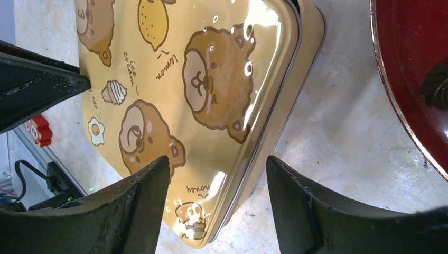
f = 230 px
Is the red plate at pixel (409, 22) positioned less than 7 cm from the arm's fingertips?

No.

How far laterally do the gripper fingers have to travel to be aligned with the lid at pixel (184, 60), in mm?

Left 20 mm.

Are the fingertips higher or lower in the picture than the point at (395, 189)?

Higher.

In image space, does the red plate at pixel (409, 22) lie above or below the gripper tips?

Above.

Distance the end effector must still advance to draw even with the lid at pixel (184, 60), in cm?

About 3.9 cm.

